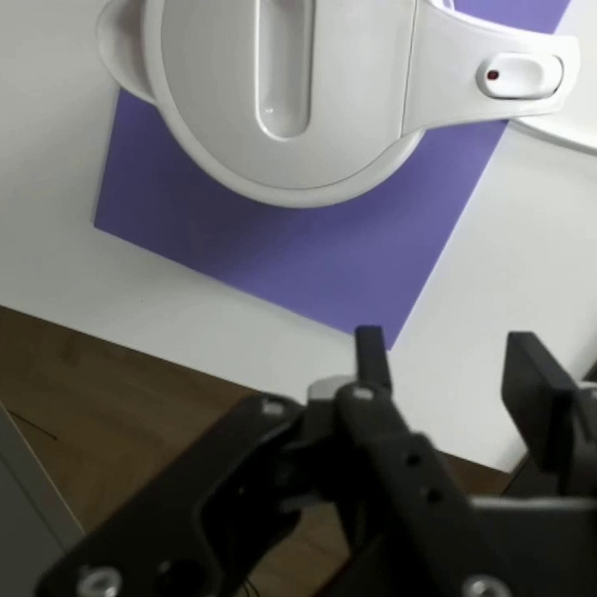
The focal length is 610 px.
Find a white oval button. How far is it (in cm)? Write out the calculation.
Location: (524, 76)
Opposite edges: (518, 99), (520, 54)
Size in pixels = √((520 - 518)² + (99 - 54)²) = 45 px
Physical size ≈ 1.7 cm
Depth = focal length × physical size / size in pixels = 610 × 1.7 / 45 = 23.0 cm
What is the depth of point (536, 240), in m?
0.44
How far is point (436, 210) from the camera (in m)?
0.44
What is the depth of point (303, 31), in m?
0.23
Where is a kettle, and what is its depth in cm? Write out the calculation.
Location: (334, 92)
Opposite edges: (151, 104), (562, 104)
Size in pixels = 562 - 151 = 411 px
Physical size ≈ 17.5 cm
Depth = focal length × physical size / size in pixels = 610 × 17.5 / 411 = 26.0 cm
